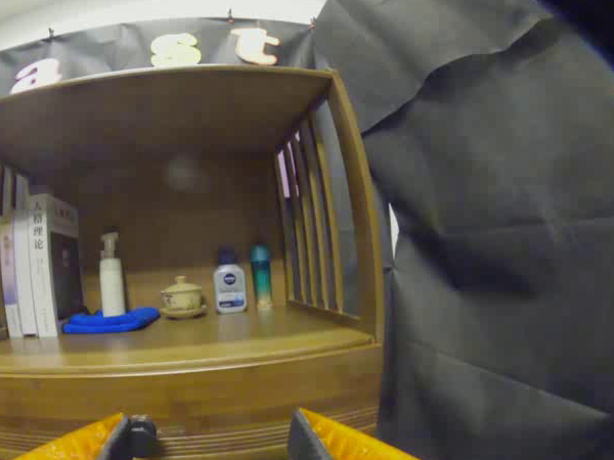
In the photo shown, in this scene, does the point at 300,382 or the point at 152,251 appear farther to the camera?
the point at 152,251

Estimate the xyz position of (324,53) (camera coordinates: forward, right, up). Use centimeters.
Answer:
(117.0, 14.1, 83.8)

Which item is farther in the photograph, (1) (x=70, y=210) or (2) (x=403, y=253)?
(2) (x=403, y=253)

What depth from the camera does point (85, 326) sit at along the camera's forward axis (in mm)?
410

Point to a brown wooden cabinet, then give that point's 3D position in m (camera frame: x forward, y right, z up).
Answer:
(161, 396), at (0.255, -0.134, -0.183)

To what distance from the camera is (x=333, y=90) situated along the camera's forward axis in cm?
40.2

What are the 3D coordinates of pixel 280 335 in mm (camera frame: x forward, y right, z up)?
(395, -29, -152)

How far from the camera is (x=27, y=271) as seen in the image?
377mm

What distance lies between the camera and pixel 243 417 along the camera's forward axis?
279 mm

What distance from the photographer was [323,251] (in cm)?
50.3

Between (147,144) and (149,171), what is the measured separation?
0.115m

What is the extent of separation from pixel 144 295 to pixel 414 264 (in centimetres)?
77.2

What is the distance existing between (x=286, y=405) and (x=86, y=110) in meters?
0.492

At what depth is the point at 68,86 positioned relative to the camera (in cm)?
27.7

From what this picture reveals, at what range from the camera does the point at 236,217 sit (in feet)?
2.226

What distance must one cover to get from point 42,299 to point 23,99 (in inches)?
14.06

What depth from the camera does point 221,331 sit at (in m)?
0.431

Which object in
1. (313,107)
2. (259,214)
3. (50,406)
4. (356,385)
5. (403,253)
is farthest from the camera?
(403,253)
